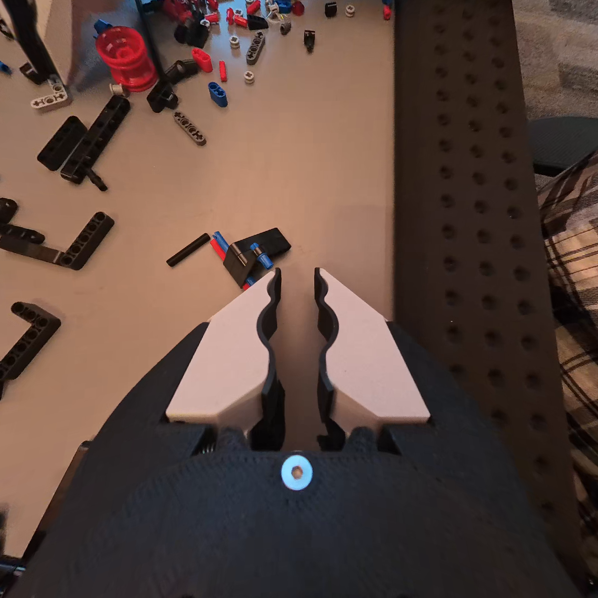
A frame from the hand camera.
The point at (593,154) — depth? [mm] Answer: approximately 201 mm
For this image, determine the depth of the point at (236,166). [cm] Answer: approximately 18.0 cm
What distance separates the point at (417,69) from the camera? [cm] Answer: approximately 18.9 cm
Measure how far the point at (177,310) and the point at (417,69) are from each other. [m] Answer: approximately 0.247 m
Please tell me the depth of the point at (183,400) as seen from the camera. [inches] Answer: approximately 2.6 in
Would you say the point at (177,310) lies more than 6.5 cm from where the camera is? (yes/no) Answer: yes
